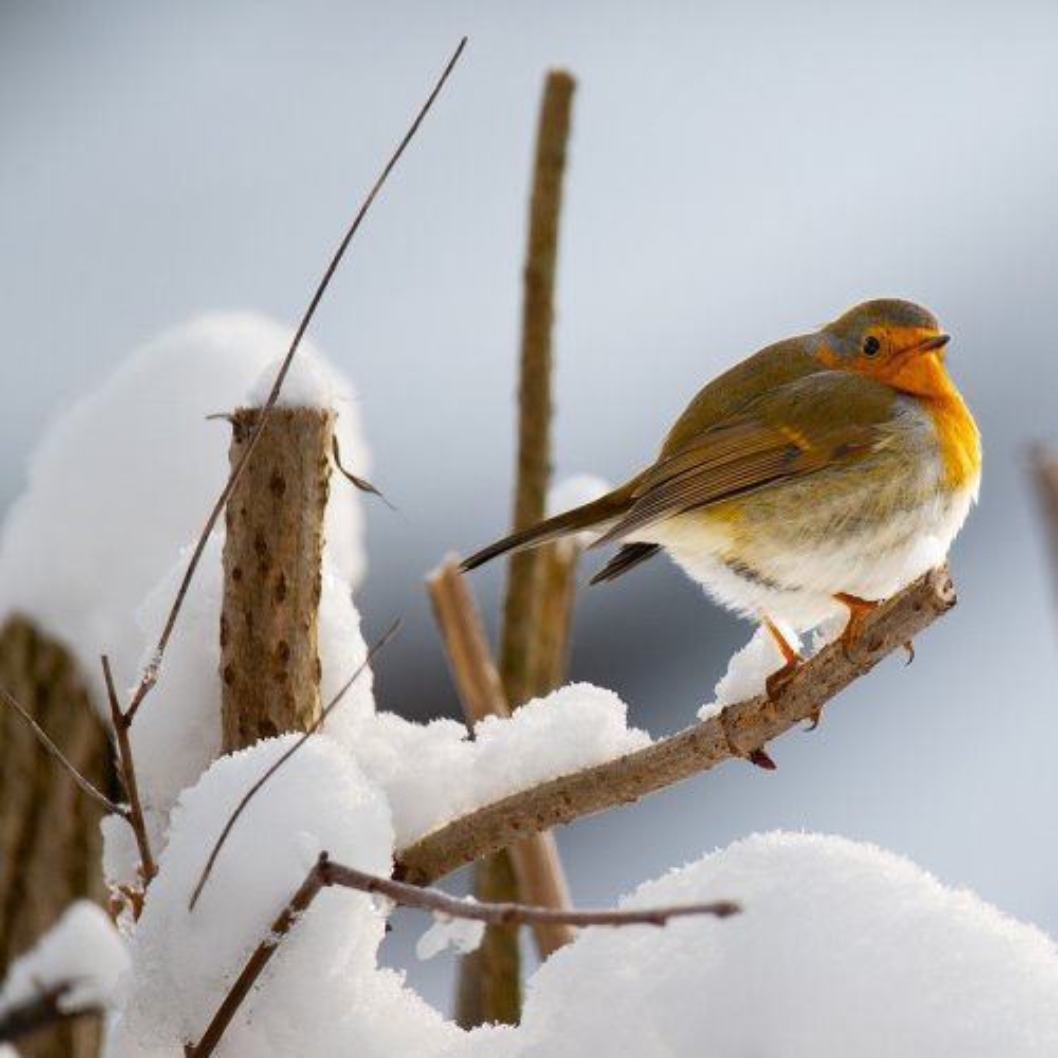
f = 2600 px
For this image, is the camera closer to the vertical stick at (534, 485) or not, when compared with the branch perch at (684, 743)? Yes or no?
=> no
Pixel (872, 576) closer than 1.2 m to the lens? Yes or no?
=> yes
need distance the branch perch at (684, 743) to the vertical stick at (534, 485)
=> 0.195 m
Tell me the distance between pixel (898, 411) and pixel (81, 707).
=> 0.260 m
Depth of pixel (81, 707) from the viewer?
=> 0.737 m
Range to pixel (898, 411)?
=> 0.789 m
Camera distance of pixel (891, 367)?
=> 0.826 m
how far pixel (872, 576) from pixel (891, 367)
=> 0.117 m
